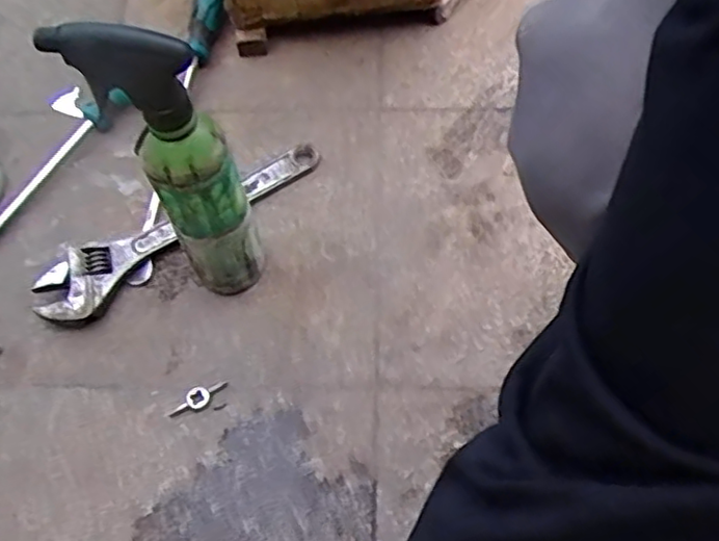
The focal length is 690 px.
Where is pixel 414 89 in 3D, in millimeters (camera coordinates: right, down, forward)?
(57, -189, 725)

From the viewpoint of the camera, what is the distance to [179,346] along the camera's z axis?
0.583 m

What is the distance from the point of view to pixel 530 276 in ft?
2.022

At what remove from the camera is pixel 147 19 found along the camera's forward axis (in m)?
0.832

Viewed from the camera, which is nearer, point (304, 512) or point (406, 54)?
point (304, 512)

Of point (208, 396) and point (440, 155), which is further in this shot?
point (440, 155)

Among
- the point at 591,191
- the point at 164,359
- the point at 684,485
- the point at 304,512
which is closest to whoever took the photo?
the point at 684,485

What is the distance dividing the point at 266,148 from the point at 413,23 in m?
0.221

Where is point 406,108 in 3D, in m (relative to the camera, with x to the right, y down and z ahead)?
(0.049, -0.167, 0.715)

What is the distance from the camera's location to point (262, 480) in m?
0.534

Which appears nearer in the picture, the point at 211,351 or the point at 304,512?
the point at 304,512

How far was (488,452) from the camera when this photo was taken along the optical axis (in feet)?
0.777

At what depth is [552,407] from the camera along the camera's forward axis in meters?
0.226

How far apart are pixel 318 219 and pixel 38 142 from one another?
313mm

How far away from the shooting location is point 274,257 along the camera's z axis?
619 mm

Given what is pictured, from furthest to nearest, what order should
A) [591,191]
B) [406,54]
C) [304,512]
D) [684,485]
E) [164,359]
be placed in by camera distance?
[406,54] → [164,359] → [304,512] → [591,191] → [684,485]

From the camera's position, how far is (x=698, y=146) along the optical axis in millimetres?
176

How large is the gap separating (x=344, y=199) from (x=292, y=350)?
0.157 m

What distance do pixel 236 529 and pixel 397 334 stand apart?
19.8 cm

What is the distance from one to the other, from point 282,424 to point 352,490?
3.02 inches

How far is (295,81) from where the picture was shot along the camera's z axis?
0.733 m

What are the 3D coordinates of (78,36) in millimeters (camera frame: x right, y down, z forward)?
(-159, -132, 390)

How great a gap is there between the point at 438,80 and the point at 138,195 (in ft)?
1.084
